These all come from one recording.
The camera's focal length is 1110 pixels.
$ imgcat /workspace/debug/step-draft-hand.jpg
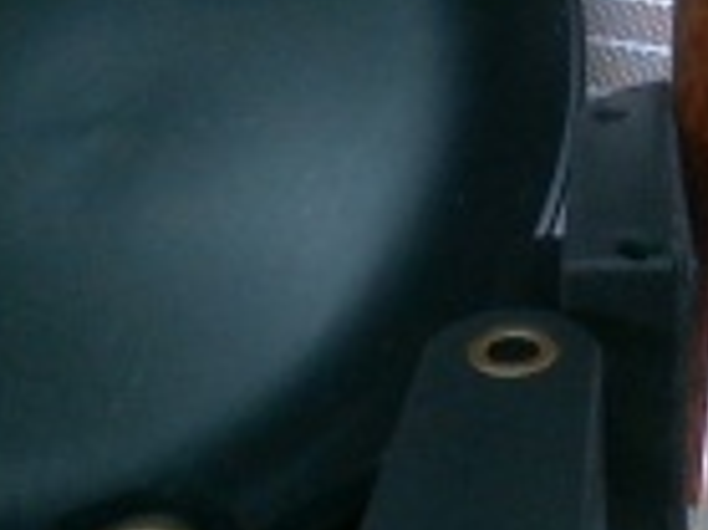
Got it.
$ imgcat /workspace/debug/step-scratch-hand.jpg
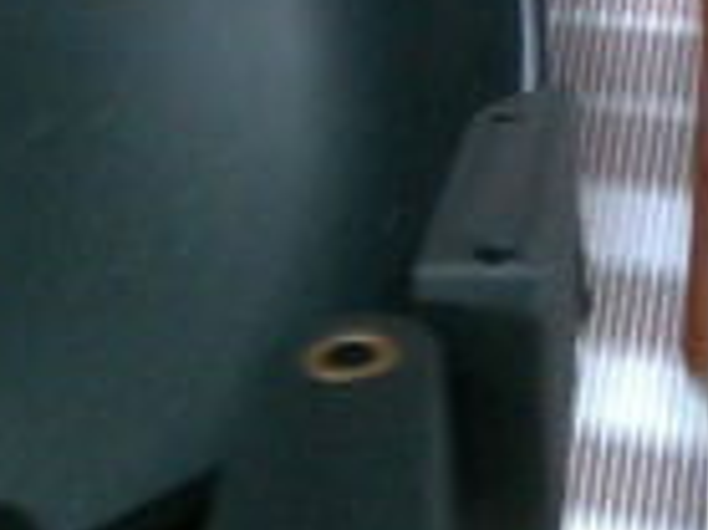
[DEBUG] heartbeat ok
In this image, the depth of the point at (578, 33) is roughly 159 mm.
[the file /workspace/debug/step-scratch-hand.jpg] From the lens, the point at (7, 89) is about 188 mm away.
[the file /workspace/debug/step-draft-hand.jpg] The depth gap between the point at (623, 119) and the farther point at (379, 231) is 127 mm.
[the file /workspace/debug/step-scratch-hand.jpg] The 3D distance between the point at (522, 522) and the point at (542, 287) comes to 18 mm.
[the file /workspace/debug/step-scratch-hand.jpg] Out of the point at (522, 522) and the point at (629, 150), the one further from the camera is the point at (629, 150).
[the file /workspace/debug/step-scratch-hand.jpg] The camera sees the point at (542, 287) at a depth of 77 mm.
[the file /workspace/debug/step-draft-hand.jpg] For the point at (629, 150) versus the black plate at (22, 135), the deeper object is the black plate at (22, 135).
